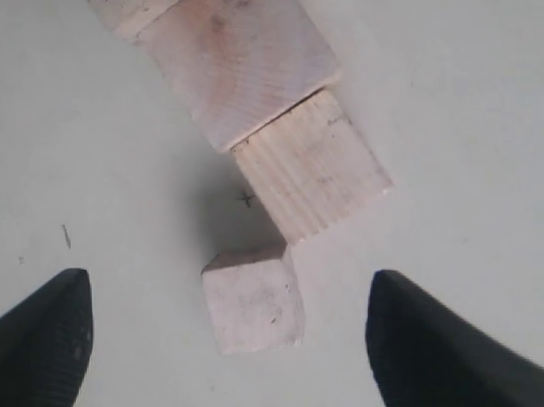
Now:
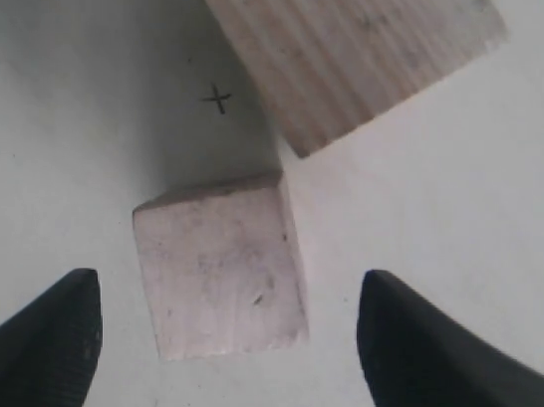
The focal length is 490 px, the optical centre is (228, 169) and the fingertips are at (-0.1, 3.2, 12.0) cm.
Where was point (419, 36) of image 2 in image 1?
[349, 187]
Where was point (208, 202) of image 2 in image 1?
[243, 267]
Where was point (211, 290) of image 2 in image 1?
[246, 316]
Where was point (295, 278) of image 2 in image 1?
[293, 308]
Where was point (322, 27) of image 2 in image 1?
[299, 181]
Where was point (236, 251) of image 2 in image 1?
[259, 294]
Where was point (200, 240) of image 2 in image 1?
[239, 288]
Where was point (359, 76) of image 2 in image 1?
[319, 206]
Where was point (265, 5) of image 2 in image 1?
[270, 170]
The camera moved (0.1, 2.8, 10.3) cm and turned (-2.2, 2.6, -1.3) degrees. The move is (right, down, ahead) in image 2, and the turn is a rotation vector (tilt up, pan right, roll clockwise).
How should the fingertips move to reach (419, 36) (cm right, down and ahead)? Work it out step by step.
Same point in image 1: (349, 187)
Lens distortion: small
With the camera's turn undone = (349, 187) rotated by (2.2, -2.6, 1.3) degrees = (325, 171)
Shift in y = 171 - 36 = 135 px
Pixels from centre = 171 - 169 = 2 px
Depth = (focal length × move down - pixels from centre × move ahead) / shift = (490 × 2.8 - 2 × 10.3) / 135 = (1372 - 20.6) / 135 = 1351.4 / 135 = 10.0 cm
Right of the camera = (x - centre x) × depth / focal length = (419 - 228) × 10.0 / 490 = 3.9 cm
Down from the camera = (y - centre y) × depth / focal length = (36 - 169) × 10.0 / 490 = -2.7 cm
Offset = (right, down, depth) - fingertips = (3.9, -2.7, 10.0) - (-0.1, 3.2, 12.0) = (4.0, -5.9, -2.0) cm
Between the fingers? no
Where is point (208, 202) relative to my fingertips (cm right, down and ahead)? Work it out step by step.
Same point in image 1: (243, 267)
Lens distortion: small
With the camera's turn undone = (243, 267) rotated by (2.2, -2.6, 1.3) degrees = (219, 248)
Shift in y = 248 - 202 = 46 px
Pixels from centre = 248 - 169 = 79 px
Depth = (focal length × move down - pixels from centre × move ahead) / shift = (490 × 2.8 - 79 × 10.3) / 46 = (1372 - 813.7) / 46 = 558.3 / 46 = 12.1 cm
Right of the camera = (x - centre x) × depth / focal length = (208 - 228) × 12.1 / 490 = -0.5 cm
Down from the camera = (y - centre y) × depth / focal length = (202 - 169) × 12.1 / 490 = 0.8 cm
Offset = (right, down, depth) - fingertips = (-0.5, 0.8, 12.1) - (-0.1, 3.2, 12.0) = (-0.4, -2.4, 0.1) cm
Between the fingers? no
